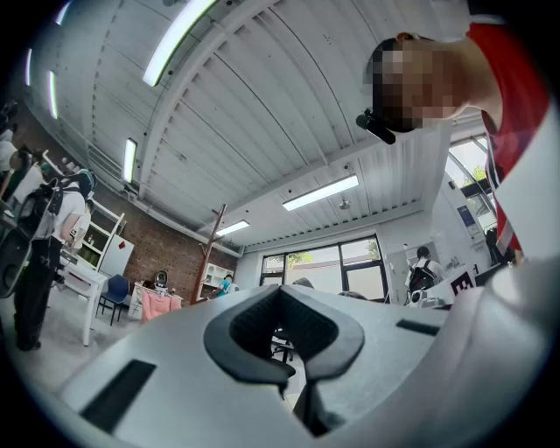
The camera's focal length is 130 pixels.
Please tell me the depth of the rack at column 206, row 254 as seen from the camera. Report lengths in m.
About 0.761 m.
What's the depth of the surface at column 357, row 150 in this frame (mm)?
About 1498 mm from the camera.
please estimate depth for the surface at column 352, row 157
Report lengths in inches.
62.3 in or so.
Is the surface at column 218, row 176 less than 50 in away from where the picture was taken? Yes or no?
No.
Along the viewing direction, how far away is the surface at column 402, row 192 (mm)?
I'd estimate 2162 mm.
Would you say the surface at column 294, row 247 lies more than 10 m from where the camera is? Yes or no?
No.
